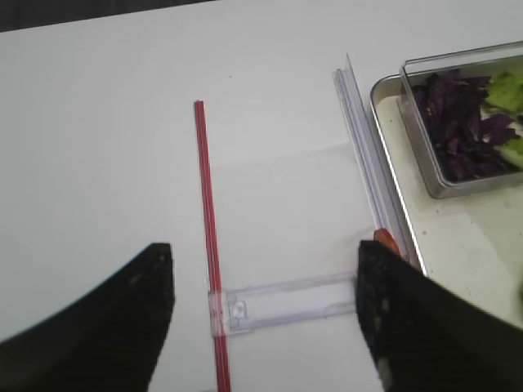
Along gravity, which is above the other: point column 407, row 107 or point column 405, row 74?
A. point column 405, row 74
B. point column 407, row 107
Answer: A.
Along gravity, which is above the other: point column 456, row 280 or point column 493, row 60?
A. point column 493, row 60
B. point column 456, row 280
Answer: A.
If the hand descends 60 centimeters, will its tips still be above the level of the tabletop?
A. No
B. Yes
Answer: A.
